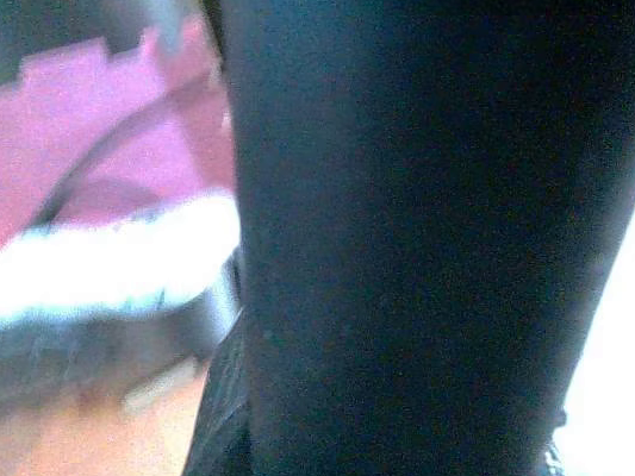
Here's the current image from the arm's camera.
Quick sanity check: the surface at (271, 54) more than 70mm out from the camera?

no

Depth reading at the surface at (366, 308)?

~64mm

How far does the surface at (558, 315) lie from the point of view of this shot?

~65mm

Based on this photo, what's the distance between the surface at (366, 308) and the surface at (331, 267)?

~7mm

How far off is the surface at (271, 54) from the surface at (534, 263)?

~41mm

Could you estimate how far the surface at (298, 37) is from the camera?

~52mm

